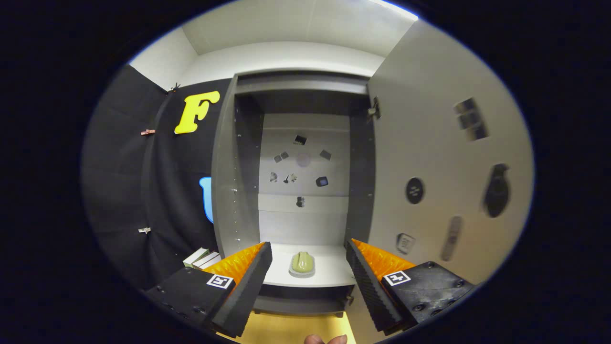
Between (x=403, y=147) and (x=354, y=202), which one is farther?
(x=354, y=202)

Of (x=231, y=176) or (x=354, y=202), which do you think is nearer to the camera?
(x=231, y=176)

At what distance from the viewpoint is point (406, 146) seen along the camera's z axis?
21.8 cm

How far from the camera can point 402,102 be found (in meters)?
0.209

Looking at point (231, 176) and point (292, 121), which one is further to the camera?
point (292, 121)

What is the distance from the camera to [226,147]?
1.069 feet

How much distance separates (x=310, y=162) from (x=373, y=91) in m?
0.384

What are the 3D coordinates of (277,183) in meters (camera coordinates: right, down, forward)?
(-0.126, 0.025, 0.601)

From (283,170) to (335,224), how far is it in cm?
31.9

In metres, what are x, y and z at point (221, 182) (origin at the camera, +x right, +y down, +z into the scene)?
(-0.198, 0.011, 0.315)

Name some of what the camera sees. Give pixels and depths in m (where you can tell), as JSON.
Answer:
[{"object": "cabinet door", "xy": [444, 157]}, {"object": "pale shelf", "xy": [329, 274], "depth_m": 0.378}, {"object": "person", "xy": [339, 340]}]

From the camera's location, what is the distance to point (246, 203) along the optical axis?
46.0 cm

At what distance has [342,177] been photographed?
60.8 cm

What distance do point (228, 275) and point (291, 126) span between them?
627mm

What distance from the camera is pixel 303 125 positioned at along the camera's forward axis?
0.615m

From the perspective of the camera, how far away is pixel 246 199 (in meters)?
0.464

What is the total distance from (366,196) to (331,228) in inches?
10.57

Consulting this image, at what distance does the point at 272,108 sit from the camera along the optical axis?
0.519 metres
